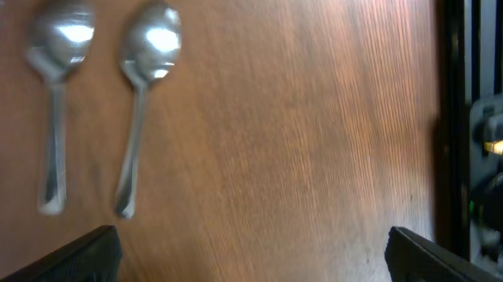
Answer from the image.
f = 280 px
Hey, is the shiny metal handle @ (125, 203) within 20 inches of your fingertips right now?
yes

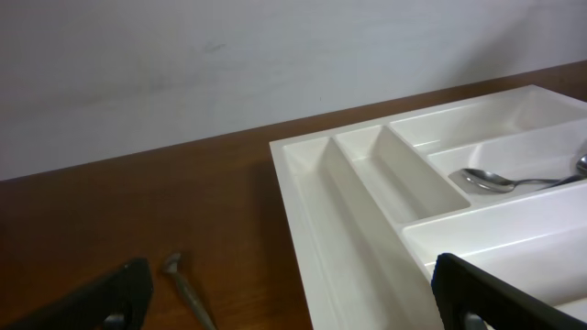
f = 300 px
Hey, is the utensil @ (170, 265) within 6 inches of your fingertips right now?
no

